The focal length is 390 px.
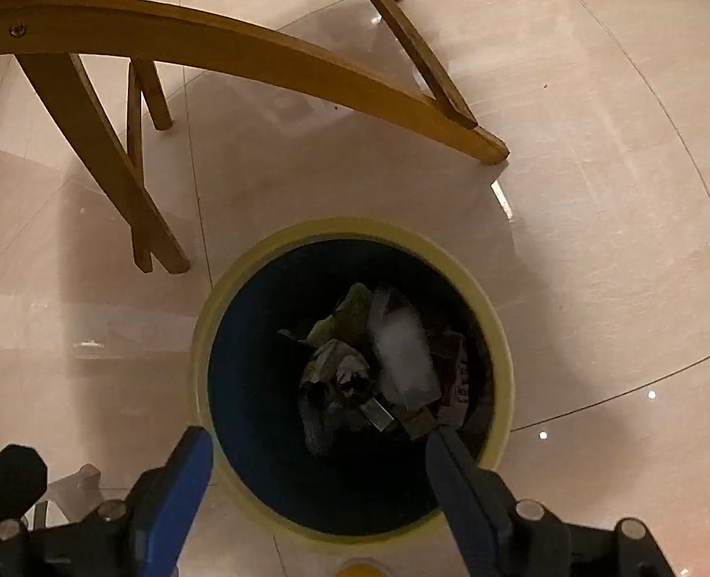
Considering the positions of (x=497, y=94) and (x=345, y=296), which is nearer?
(x=345, y=296)

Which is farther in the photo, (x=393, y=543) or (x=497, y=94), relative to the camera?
(x=497, y=94)

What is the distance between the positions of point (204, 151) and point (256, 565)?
0.720 m

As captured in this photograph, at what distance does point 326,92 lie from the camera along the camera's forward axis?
270 mm

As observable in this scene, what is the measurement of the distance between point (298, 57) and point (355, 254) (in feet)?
0.503

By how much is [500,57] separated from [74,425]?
1101 millimetres

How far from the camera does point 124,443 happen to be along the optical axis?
2.010ft

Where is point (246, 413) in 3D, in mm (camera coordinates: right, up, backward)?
(-94, -108, -315)

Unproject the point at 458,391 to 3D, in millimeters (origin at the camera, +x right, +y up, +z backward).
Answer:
(108, -104, -381)

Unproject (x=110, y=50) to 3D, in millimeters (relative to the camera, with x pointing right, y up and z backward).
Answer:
(-132, 141, -157)

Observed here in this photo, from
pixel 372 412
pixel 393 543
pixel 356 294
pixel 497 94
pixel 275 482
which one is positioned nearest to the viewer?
pixel 393 543

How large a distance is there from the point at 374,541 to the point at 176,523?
0.198m

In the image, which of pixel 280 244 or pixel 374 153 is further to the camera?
pixel 374 153

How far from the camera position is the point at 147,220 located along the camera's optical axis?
39.6 centimetres

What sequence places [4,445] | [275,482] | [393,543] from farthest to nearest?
[4,445], [275,482], [393,543]

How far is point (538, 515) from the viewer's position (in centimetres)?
6.9

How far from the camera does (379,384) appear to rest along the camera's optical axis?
0.401 metres

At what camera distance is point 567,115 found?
453 mm

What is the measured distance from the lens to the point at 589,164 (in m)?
0.436

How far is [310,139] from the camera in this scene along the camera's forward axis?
1.852ft

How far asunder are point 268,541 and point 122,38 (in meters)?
0.637

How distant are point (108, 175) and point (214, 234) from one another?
303 millimetres

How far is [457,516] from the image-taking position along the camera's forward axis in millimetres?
83
